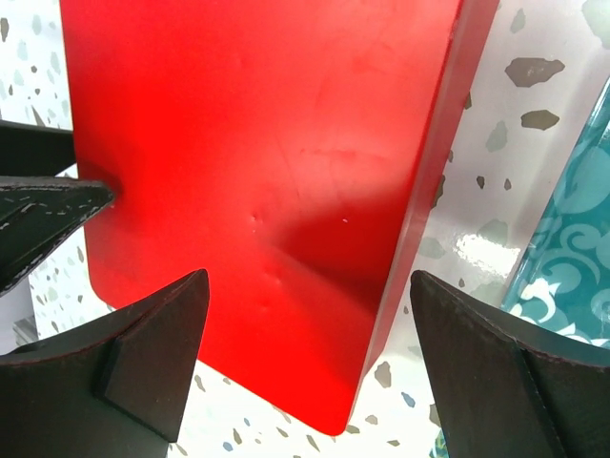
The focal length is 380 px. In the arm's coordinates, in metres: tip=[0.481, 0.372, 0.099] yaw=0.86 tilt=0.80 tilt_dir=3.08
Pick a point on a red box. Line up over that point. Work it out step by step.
Red box: at (254, 131)
Spot straight below the gripper: (324, 270)
Offset right in the picture ≈ -0.030 m
Offset up in the picture ≈ 0.057 m
Picture right, in the arm's axes = (cos(yaw), sin(yaw)) = (cos(0.86), sin(0.86)) = (0.652, 0.758)
Picture up, in the arm's axes = (-sin(yaw), cos(yaw)) = (-0.758, 0.652)
Move = offset right * picture right + offset up * picture up = -0.030 * (0.652, 0.758) + 0.057 * (-0.758, 0.652) = (-0.063, 0.014) m
Target = tip + move = (0.481, 0.372) + (-0.063, 0.014) = (0.418, 0.386) m
Distance to move = sqrt((-0.063)^2 + 0.014^2) = 0.065 m
Lined up before moving (within 0.02 m)? 0.065 >= 0.02, so no
